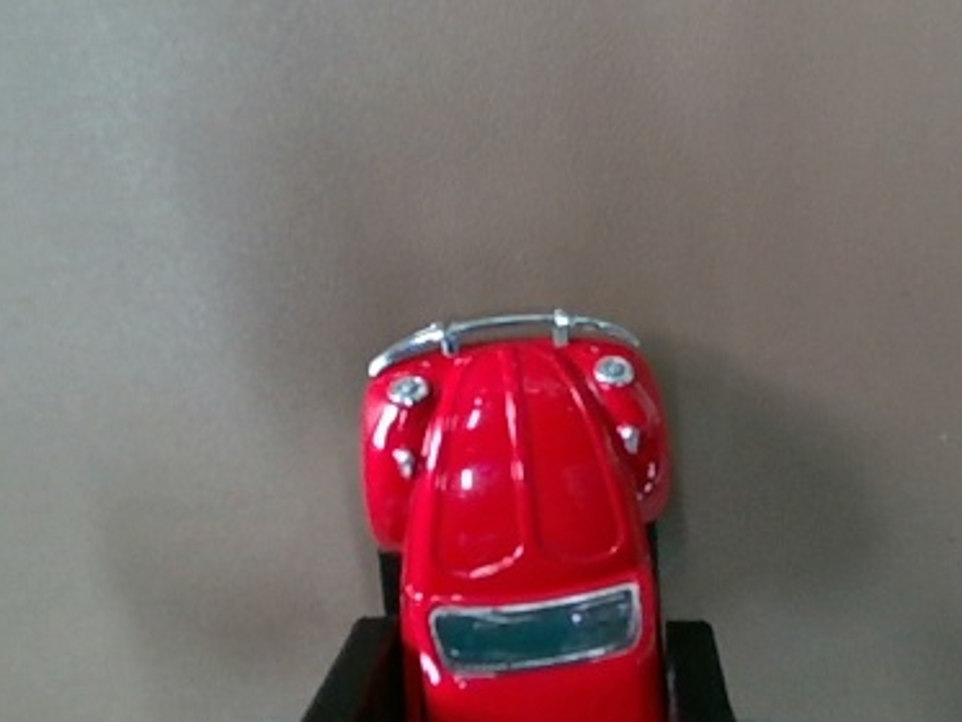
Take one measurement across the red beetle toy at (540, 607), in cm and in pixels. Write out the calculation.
Real span: about 3.3 cm
Opposite edges: (401, 611), (657, 605)
Apparent span = sqrt((657 - 401)^2 + (611 - 605)^2) = 256 px
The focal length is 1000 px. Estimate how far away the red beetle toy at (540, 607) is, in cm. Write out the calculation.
Distance = focal length * real span / apparent span = 1000 * 3.3 / 256 = 12.9 cm
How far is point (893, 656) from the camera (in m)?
0.181
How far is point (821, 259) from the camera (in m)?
0.170
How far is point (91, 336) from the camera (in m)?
0.153
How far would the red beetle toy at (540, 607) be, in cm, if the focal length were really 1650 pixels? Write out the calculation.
Distance = focal length * real span / apparent span = 1650 * 3.3 / 256 = 21.3 cm
